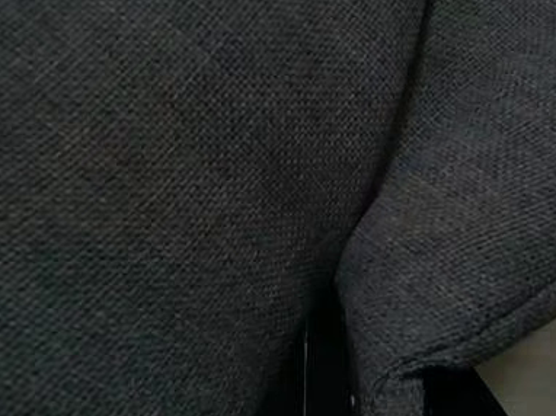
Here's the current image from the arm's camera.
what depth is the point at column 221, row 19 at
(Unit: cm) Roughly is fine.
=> It's roughly 8 centimetres from the lens.
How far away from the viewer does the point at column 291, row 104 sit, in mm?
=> Maybe 82 millimetres.
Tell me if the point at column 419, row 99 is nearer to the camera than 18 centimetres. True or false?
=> true
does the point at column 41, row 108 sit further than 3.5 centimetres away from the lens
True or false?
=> true
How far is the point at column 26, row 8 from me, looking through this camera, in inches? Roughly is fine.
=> Around 3 inches.
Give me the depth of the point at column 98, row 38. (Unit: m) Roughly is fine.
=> It's 0.07 metres away.
